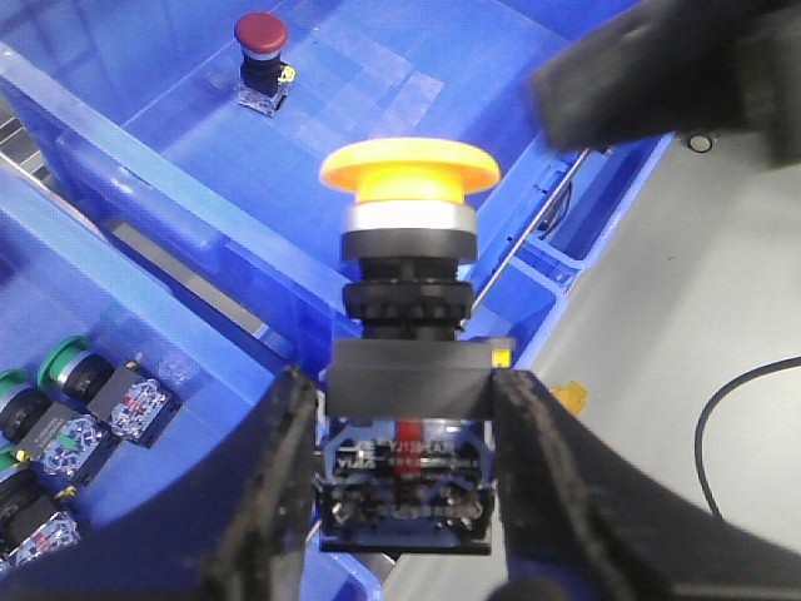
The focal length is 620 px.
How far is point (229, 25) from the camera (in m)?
0.549
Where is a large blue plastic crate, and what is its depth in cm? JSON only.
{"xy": [120, 87], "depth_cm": 47.6}
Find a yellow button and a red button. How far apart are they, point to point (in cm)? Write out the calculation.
Yellow button: pixel (391, 168), depth ≈ 12.0 cm
Red button: pixel (259, 31), depth ≈ 44.7 cm
Gap across the image ≈ 18.3 cm
Depth gap = 44.7 − 12.0 = 32.7 cm
Straight-line distance = √(gap across the image² + depth gap²) = √(18.3² + 32.7²) = 37.5 cm
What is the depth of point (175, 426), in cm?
39.0
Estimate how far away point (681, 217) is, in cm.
156.1
